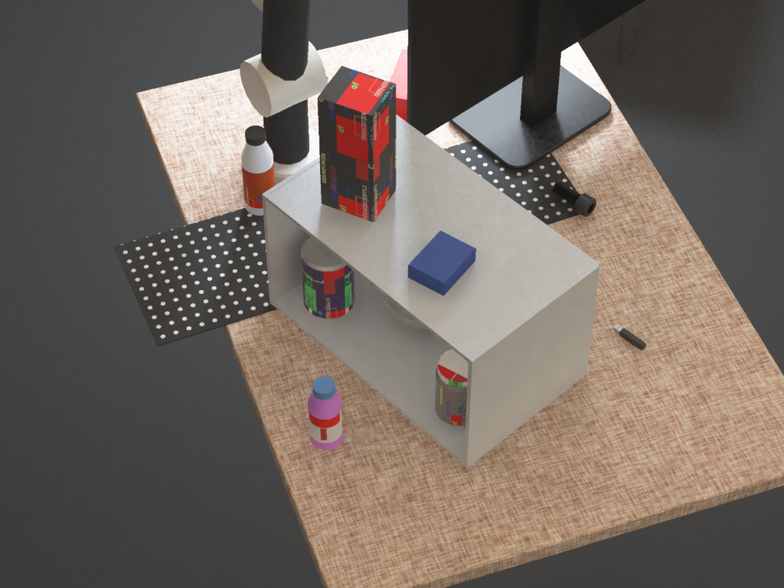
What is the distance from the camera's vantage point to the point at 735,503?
3.42 m

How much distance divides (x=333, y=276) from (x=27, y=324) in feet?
3.70

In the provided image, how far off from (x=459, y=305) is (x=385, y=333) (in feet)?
0.90

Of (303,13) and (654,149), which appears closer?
(303,13)

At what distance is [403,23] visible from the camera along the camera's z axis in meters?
4.24

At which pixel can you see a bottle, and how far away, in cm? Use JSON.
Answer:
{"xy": [325, 414], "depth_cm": 260.4}

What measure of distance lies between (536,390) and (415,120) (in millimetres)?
469

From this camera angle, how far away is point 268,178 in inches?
113.98

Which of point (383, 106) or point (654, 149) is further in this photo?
point (654, 149)

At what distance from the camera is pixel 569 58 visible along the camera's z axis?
317.8 centimetres

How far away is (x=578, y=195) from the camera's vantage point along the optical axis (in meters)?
2.94

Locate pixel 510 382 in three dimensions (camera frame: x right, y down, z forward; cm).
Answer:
(15.5, 11.6, 258.4)

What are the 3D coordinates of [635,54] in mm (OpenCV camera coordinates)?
(517, -507, 4176)

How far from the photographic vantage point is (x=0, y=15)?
4.26 meters

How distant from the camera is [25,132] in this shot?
402.2cm

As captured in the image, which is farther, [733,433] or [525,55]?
[525,55]

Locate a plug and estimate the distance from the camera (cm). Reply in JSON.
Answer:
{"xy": [630, 337], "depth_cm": 277.8}

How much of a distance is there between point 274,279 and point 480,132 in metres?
0.46

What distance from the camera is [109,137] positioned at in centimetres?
401.2
